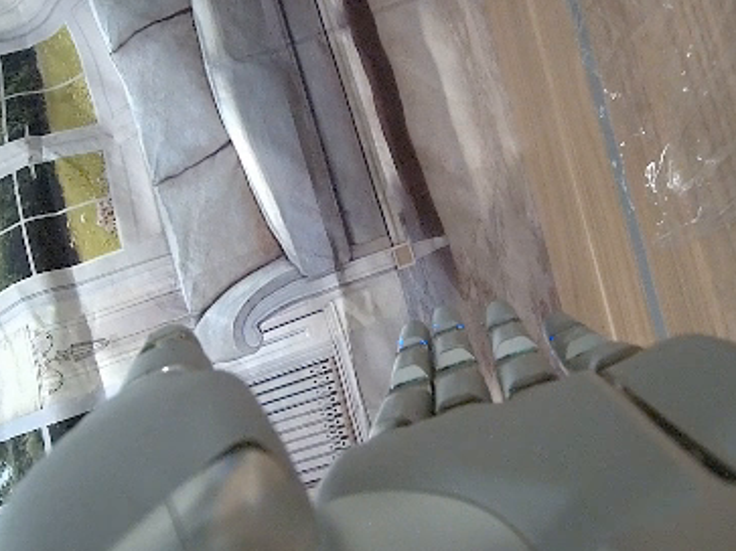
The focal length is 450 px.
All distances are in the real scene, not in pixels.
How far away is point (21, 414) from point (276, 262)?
0.418 metres

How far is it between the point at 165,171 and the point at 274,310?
26.1 cm

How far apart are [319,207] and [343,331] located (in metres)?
0.152

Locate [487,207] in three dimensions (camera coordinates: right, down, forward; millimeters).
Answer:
(157, -81, 590)

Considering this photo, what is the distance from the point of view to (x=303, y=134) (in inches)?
24.07

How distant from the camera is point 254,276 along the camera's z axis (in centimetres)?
62.6

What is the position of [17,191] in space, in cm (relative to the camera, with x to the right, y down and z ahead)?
(-51.0, -11.1, 67.2)

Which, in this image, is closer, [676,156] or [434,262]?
[676,156]

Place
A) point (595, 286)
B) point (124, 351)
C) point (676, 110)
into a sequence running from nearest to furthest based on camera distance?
point (676, 110)
point (595, 286)
point (124, 351)

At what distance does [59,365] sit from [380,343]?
0.453 metres

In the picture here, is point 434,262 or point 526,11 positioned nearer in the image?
point 526,11

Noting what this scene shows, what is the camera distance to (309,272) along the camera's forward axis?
1.965 ft

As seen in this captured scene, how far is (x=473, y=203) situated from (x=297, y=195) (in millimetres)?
233

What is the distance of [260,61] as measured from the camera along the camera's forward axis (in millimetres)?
634

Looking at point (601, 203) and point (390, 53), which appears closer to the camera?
point (601, 203)

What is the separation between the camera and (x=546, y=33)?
0.401 meters

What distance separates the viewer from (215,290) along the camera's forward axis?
0.644 meters

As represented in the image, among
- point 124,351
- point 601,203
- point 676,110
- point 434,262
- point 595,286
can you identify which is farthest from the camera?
point 124,351

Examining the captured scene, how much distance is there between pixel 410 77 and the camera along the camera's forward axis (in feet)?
2.025

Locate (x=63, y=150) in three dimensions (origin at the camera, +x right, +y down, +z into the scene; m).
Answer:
(-0.451, -0.169, 0.687)

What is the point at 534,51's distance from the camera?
1.475 feet

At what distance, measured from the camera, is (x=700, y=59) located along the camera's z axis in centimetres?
20.8

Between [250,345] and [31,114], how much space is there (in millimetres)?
471
